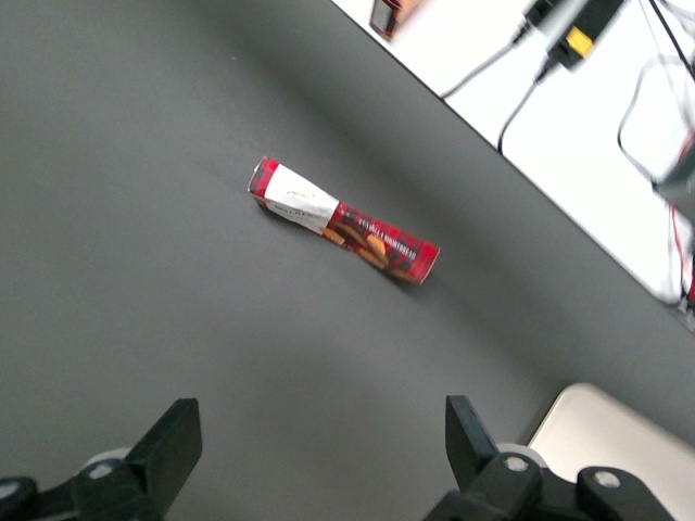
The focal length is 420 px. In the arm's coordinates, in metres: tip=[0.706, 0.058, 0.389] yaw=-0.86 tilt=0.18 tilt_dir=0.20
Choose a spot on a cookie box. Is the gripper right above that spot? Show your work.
Cookie box: pixel (342, 220)
Where the gripper would land: (313, 304)
Error right in the picture ≈ 0.030 m
Error up in the picture ≈ 0.097 m
Picture right, in the arm's axes = (cos(yaw), sin(yaw)) = (cos(-0.86), sin(-0.86)) = (0.652, -0.758)
Picture up, in the arm's axes = (-sin(yaw), cos(yaw)) = (0.758, 0.652)
Move = error right × picture right + error up × picture up = 0.030 × (0.652, -0.758) + 0.097 × (0.758, 0.652) = (0.093, 0.041) m
Target = tip + move = (0.706, 0.058) + (0.093, 0.041) = (0.799, 0.099) m
Length of the move = √(0.093² + 0.041²) = 0.102 m
Lined up (within 0.02 m)? 0.102 ≥ 0.02, so no
